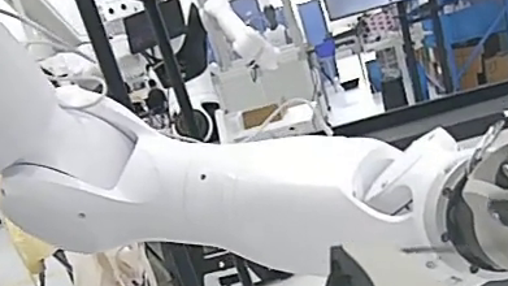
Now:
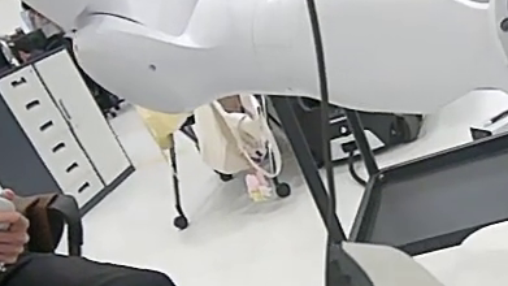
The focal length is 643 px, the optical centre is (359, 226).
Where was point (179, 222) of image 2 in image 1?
out of view
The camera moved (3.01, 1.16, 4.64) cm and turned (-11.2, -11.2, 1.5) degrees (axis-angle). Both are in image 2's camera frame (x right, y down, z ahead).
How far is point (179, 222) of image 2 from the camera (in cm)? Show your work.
In image 1: out of view, so can't triangulate
Depth by eye: about 233.8 cm
